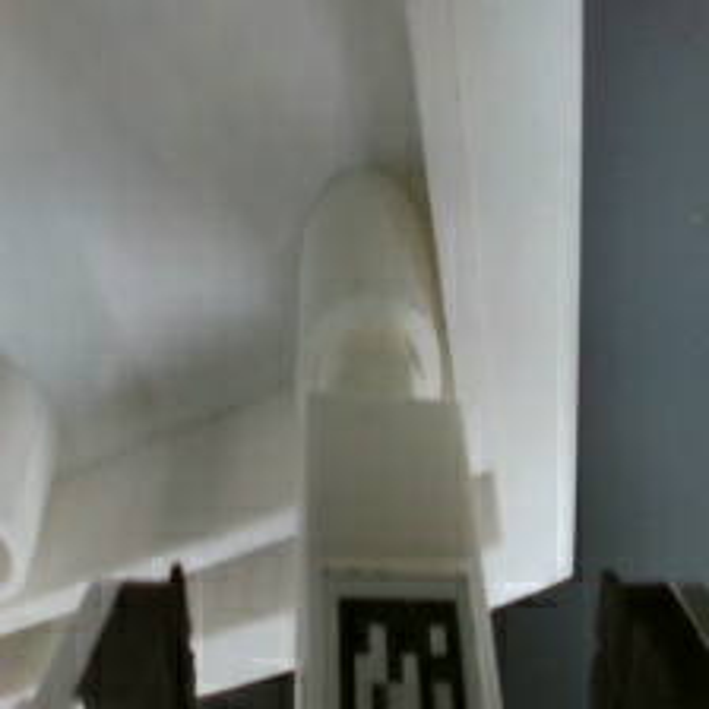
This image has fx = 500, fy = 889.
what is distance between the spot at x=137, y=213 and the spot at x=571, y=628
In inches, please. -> approx. 7.9 in
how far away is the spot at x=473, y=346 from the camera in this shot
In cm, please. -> approx. 11.1 cm
